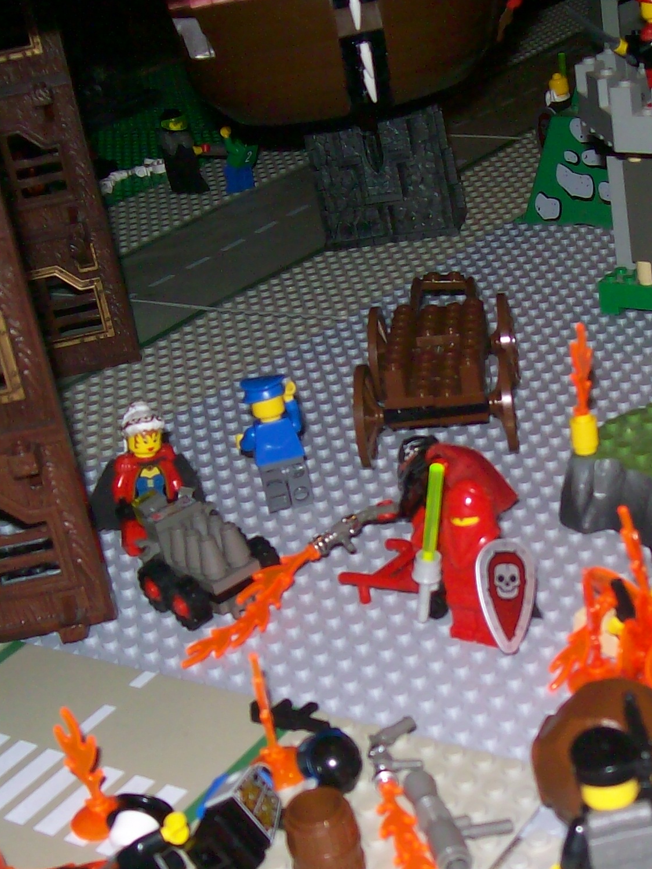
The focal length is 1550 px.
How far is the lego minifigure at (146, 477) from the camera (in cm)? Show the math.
Endpoints: (126, 409), (204, 500)
Actual span ≈ 3.7 cm
Apparent span = √((204 − 126)² + (500 − 409)²) = 120 px
Depth = focal length × actual span / apparent span = 1550 × 3.7 / 120 = 47.8 cm
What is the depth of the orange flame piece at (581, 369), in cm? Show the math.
Endpoints: (581, 322), (581, 416)
Actual span ≈ 2.7 cm
Apparent span = 416 − 322 = 94 px
Depth = focal length × actual span / apparent span = 1550 × 2.7 / 94 = 44.5 cm
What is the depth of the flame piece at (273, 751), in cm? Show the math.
Endpoints: (249, 656), (301, 784)
Actual span ≈ 3.2 cm
Apparent span = √((301 − 249)² + (784 − 656)²) = 138 px
Depth = focal length × actual span / apparent span = 1550 × 3.2 / 138 = 35.9 cm
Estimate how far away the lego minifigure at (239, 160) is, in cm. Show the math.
Endpoints: (227, 125), (233, 194)
Actual span ≈ 3.9 cm
Apparent span = √((233 − 227)² + (194 − 125)²) = 69 px
Depth = focal length × actual span / apparent span = 1550 × 3.9 / 69 = 87.6 cm
